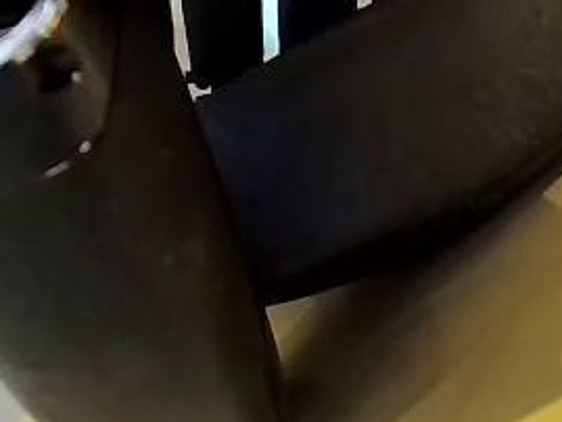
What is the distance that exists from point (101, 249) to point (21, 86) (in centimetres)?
1.8

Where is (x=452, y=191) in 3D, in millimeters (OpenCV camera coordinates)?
(25, -3, 95)

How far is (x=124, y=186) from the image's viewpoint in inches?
2.46

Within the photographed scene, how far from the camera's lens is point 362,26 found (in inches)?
3.47

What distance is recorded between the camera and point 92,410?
7.6 centimetres

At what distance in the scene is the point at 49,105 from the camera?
55 millimetres

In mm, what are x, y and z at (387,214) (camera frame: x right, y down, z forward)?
(16, 0, 93)

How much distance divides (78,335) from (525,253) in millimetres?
69

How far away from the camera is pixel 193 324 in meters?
0.074

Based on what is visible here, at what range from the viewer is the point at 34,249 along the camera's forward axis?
6.2 centimetres

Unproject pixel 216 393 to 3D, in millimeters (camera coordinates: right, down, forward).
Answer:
(-8, 23, 80)

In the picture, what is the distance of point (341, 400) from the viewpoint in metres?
0.101

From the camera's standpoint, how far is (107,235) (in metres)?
0.064

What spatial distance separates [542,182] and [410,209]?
1.21 inches

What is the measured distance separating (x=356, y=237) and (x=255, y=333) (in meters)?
0.022

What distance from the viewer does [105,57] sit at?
5.8 centimetres
